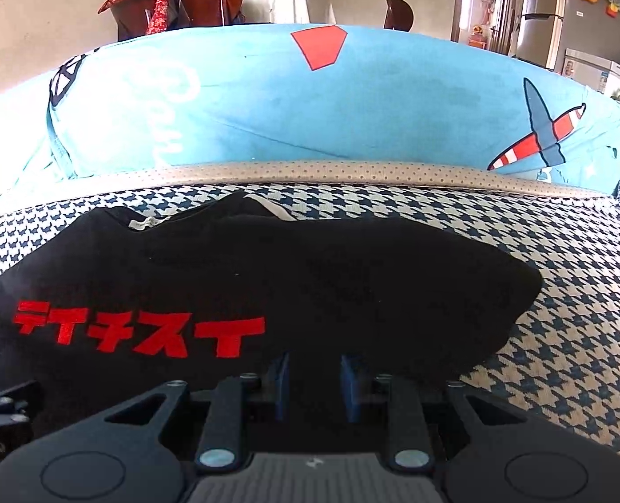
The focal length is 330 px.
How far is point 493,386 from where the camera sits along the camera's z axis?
17.4 cm

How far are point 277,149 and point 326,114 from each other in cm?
6.6

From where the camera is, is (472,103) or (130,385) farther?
(472,103)

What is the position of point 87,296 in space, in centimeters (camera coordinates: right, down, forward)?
(-16.7, 2.9, 20.6)

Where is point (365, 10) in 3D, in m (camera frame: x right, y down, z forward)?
(0.412, -1.880, 2.033)

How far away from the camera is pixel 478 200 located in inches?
13.00

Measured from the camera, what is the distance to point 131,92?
0.32 metres

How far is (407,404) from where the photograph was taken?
0.07 metres

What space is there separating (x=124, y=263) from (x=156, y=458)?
212 mm

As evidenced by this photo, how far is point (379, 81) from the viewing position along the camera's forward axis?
32.9 centimetres

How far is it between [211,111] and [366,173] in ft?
0.60

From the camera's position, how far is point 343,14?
2.08 m

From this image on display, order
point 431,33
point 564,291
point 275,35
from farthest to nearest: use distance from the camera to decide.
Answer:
point 431,33
point 275,35
point 564,291

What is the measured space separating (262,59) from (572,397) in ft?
1.37

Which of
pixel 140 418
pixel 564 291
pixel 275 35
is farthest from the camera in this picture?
pixel 275 35

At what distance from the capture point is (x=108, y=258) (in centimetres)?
22.5

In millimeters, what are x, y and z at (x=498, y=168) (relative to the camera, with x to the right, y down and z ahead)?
(239, -112, 366)

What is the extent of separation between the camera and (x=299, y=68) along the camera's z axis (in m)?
0.32

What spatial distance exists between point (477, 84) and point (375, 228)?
0.909 ft

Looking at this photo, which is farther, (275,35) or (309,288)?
(275,35)

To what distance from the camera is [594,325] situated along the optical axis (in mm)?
198

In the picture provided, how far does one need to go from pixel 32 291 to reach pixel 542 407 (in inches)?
15.47
